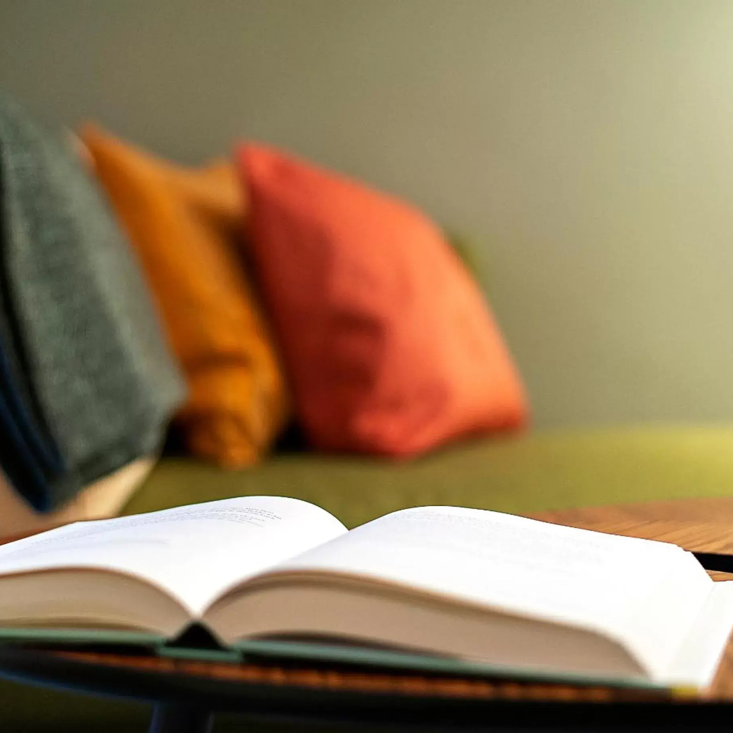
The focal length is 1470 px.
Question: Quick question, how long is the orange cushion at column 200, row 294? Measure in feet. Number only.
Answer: 1.6

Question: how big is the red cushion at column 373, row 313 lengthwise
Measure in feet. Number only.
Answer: 1.6

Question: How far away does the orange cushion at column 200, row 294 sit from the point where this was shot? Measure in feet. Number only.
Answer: 6.1

